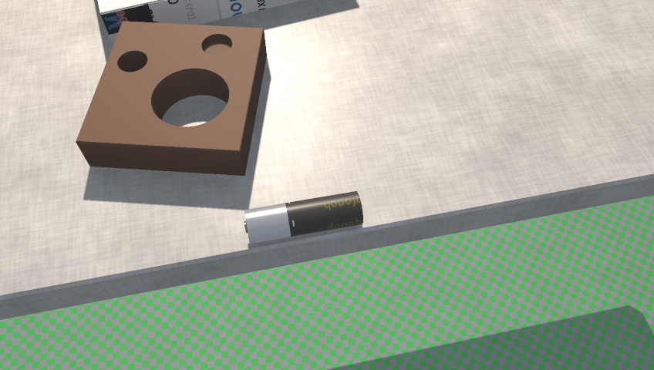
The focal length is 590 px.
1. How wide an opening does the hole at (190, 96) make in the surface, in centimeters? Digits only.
5
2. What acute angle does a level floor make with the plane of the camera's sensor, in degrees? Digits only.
33
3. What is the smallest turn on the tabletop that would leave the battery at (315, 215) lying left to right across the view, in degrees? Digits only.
11
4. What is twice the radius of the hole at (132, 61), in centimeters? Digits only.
2
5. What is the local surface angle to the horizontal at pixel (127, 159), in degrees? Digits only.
90
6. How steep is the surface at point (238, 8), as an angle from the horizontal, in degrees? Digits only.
90
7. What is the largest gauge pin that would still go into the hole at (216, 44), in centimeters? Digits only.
2
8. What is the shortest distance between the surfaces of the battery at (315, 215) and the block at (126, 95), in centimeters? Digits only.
3
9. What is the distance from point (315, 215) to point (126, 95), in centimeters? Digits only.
15
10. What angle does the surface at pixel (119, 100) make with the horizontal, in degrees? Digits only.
0
